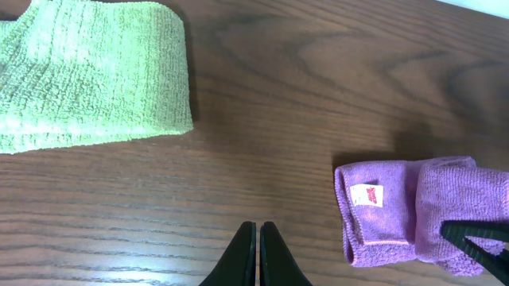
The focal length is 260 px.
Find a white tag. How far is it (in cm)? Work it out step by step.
Pixel: (367, 194)
Edge pixels: (351, 194), (383, 196)
Apparent size = √((383 − 351)² + (196 − 194)²) = 32 px
Real size ≈ 3.1 cm
Distance from the camera = focal length × real size / apparent size = 260 × 3.1 / 32 = 25.2 cm
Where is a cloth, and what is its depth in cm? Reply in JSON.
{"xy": [94, 84], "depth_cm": 18.6}
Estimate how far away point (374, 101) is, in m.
0.288
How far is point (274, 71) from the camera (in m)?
0.263
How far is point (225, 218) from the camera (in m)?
0.238
